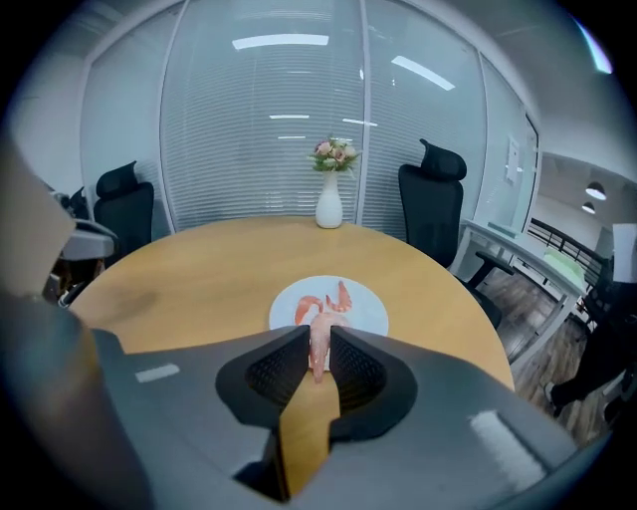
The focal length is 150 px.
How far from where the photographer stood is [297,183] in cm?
69.3

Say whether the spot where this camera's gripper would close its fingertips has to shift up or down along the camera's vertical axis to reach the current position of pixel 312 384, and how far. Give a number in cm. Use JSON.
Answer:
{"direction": "down", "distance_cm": 7.5}

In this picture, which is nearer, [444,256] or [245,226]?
[245,226]

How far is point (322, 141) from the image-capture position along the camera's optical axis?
1.342 ft

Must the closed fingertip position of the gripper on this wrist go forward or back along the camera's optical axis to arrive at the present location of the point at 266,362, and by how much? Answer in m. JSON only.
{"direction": "back", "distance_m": 0.051}

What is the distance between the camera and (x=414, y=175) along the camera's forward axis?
57.0 cm

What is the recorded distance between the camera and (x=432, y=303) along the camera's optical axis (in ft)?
0.685

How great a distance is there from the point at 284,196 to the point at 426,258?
65.6 cm

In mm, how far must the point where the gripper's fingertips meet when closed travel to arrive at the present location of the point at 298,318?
85

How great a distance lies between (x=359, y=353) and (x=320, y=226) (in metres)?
0.511

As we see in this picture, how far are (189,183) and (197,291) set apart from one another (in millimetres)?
739

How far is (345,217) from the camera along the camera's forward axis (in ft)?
2.625

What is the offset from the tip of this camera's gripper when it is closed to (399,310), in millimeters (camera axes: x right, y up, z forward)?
(125, -33, 94)

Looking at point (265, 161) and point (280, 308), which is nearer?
point (280, 308)

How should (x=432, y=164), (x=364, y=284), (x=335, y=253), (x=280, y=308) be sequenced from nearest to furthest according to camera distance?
1. (x=280, y=308)
2. (x=364, y=284)
3. (x=335, y=253)
4. (x=432, y=164)

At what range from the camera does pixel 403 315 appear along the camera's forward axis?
19.2cm

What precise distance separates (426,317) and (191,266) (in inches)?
18.67

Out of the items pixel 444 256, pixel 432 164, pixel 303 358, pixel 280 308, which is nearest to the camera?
pixel 303 358

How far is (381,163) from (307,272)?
730 millimetres

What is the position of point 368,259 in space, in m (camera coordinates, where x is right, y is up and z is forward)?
(0.112, -0.017, 0.341)

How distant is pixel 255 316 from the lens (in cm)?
19.0

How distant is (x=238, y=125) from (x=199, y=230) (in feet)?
1.697

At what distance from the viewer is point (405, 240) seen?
908 mm

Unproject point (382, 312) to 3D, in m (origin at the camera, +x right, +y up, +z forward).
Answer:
(0.084, -0.081, 0.187)

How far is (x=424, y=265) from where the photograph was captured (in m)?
0.319

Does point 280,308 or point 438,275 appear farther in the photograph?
point 438,275

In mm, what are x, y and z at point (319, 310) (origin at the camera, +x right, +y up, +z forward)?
(-1, -78, 195)
